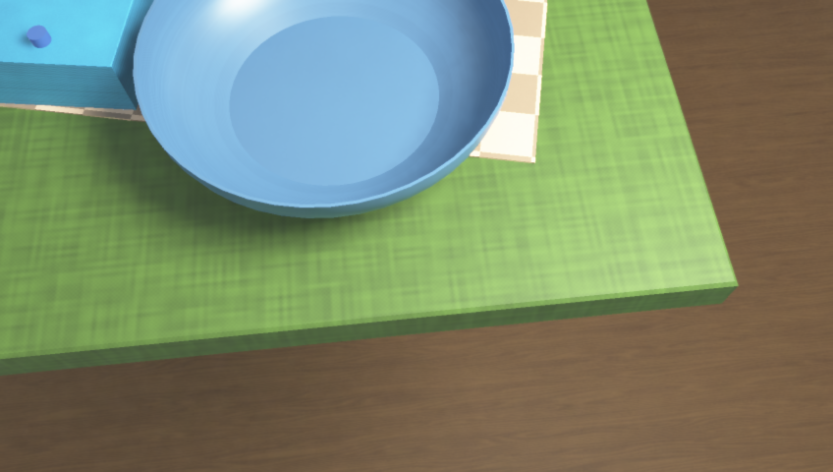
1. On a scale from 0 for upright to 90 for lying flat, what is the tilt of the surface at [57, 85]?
approximately 0°
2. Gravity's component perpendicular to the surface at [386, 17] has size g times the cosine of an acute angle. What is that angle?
approximately 29°
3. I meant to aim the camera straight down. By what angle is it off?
approximately 27°
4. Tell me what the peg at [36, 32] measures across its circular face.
approximately 1.1 cm
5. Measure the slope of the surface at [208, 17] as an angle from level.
approximately 44°
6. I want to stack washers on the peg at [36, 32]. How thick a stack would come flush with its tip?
approximately 0.7 cm
